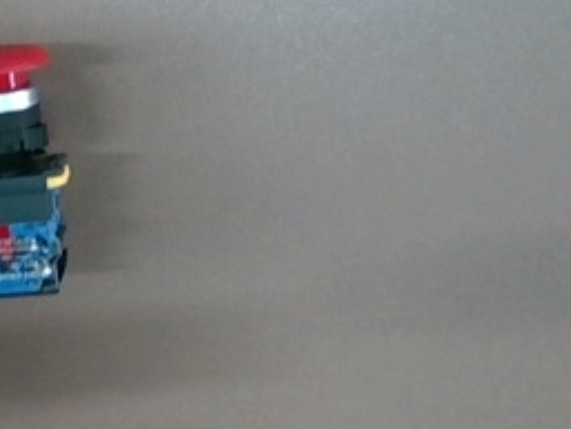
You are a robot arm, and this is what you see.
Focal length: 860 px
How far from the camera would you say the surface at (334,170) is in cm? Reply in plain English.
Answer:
It's roughly 30.5 cm from the lens.
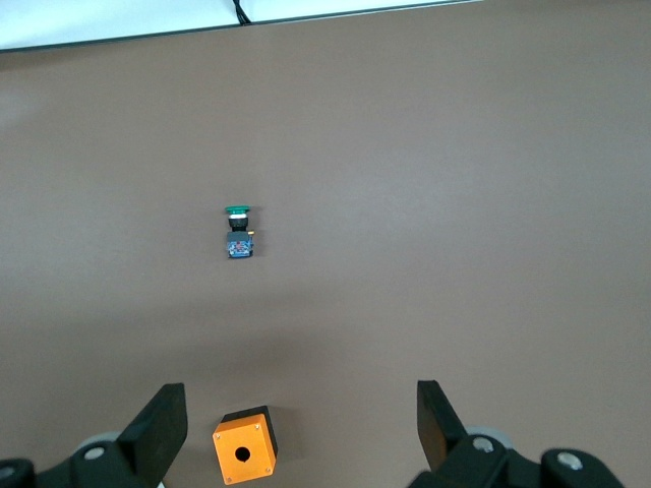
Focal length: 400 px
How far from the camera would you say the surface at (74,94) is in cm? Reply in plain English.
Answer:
It's roughly 62.0 cm from the lens.
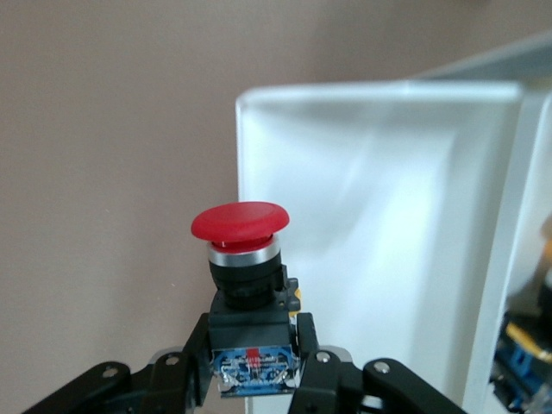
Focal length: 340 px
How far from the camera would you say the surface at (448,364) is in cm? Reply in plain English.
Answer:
It's roughly 25.8 cm from the lens.
